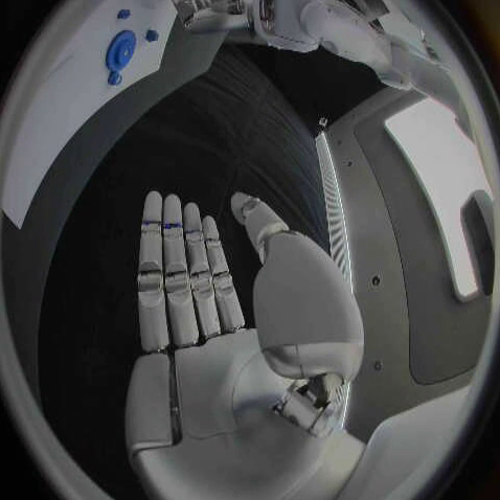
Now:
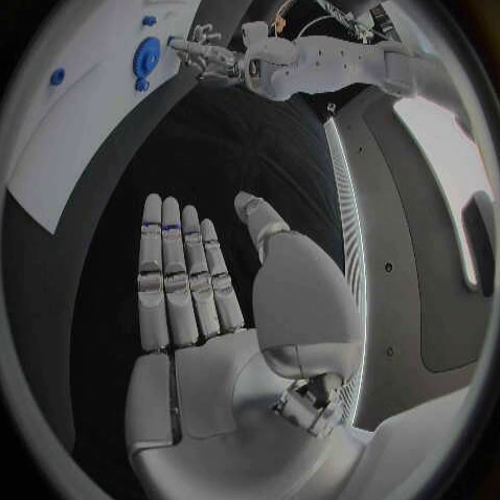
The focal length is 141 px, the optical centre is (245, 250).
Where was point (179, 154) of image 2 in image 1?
[163, 155]
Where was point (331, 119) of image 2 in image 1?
[322, 134]
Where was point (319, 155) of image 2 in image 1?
[308, 167]
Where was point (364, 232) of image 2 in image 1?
[351, 247]
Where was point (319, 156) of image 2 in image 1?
[308, 168]
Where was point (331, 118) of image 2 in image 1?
[322, 133]
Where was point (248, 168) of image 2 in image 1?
[233, 175]
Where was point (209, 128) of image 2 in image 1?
[196, 131]
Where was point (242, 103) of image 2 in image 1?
[232, 109]
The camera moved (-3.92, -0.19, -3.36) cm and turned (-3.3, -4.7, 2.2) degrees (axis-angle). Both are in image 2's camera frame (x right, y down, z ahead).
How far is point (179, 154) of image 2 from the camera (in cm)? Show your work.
Same point in image 1: (163, 155)
Lens distortion: too large to triangulate
Depth ~ 63.6 cm
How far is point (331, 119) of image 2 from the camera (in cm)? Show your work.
Same point in image 1: (322, 134)
Lens distortion: too large to triangulate
Depth ~ 205.1 cm
